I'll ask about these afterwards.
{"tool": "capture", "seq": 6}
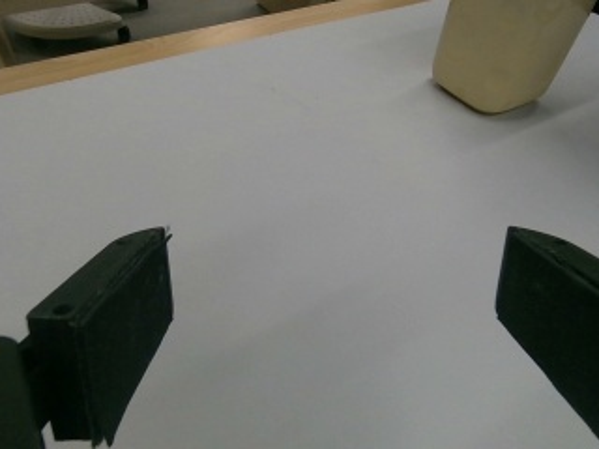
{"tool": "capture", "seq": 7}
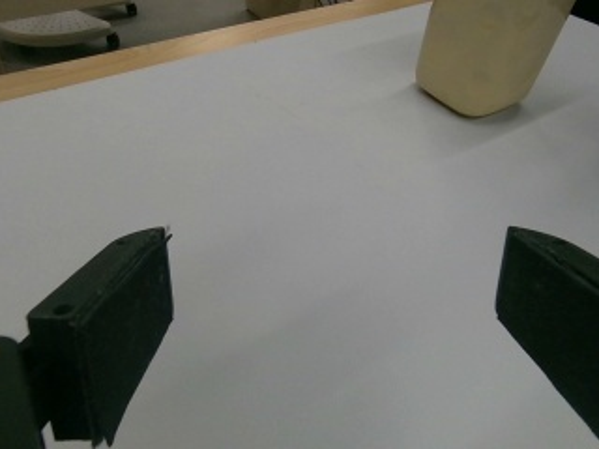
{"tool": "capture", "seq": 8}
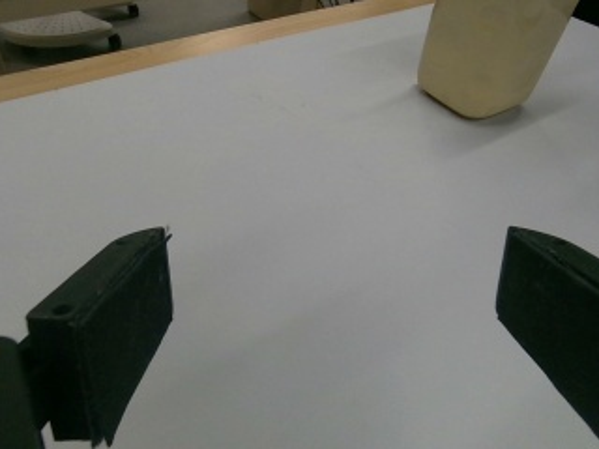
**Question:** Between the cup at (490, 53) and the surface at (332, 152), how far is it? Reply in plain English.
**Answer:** Straight-line distance, the surface at (332, 152) to the cup at (490, 53): 137 mm.

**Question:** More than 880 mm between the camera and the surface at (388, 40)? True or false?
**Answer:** false

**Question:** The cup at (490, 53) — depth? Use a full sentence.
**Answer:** The picture puts the cup at (490, 53) at a depth of 301 mm.

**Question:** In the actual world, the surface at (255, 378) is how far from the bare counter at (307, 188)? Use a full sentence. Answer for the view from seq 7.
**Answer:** A string stretched from the surface at (255, 378) to the bare counter at (307, 188) would measure 136 mm.

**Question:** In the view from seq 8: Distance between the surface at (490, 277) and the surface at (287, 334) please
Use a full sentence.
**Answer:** The surface at (490, 277) and the surface at (287, 334) are 124 mm apart.

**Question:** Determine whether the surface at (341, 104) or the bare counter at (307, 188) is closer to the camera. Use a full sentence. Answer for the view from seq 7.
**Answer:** Between the surface at (341, 104) and the bare counter at (307, 188), the lens is nearest to the bare counter at (307, 188).

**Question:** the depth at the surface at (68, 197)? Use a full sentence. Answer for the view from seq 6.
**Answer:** In camera coordinates, the surface at (68, 197) has a depth of 260 mm.

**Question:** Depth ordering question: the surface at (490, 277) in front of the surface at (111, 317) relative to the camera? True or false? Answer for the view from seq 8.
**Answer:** false

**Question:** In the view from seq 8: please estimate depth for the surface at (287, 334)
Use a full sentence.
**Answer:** The distance from the camera to the surface at (287, 334) is 207 mm.

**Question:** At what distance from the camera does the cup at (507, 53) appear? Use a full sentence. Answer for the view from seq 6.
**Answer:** The range from the camera to the cup at (507, 53) is 300 mm.

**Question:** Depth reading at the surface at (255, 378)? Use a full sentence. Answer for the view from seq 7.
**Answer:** The distance between the lens and the surface at (255, 378) is 191 mm.

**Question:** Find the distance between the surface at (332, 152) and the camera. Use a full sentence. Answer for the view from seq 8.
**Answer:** The surface at (332, 152) sits 310 mm from the camera.

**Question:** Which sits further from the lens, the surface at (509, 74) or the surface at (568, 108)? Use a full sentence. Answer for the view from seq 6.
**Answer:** Of the two, the surface at (568, 108) and the surface at (509, 74), the farther is the surface at (568, 108).

